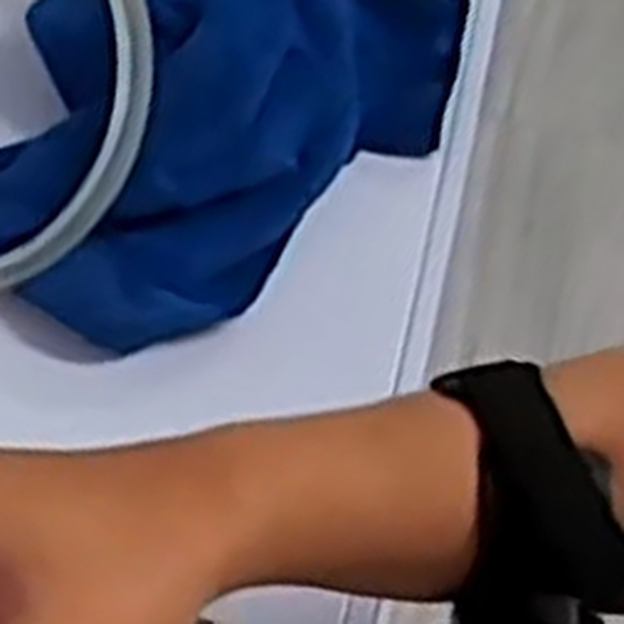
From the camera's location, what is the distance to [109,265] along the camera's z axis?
71.9cm

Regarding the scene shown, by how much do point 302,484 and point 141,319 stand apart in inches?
11.01

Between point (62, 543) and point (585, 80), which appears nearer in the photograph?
point (62, 543)

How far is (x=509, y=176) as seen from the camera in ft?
6.642

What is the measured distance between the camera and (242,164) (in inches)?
28.78

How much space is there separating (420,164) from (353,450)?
13.53 inches

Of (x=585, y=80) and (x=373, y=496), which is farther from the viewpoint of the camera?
(x=585, y=80)

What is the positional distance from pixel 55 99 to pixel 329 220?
5.62 inches

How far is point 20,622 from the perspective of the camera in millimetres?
405

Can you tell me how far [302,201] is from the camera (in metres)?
0.742

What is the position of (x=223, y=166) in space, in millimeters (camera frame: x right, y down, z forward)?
(-39, -65, 729)

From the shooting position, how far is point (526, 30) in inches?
76.04

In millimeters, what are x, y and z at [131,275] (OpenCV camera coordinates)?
(-79, -16, 721)

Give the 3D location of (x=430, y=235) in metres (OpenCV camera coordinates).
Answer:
(0.057, -0.037, 0.800)

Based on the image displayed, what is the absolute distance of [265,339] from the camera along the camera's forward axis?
31.50 inches

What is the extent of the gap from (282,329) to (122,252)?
0.110 metres

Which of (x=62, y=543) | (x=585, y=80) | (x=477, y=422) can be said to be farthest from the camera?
(x=585, y=80)

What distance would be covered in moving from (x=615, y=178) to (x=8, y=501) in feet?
5.592

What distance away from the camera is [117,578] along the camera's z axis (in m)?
0.423

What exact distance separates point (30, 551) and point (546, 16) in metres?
1.586

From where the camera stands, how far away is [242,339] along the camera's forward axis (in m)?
0.799

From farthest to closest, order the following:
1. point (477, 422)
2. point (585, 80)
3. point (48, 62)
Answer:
1. point (585, 80)
2. point (48, 62)
3. point (477, 422)
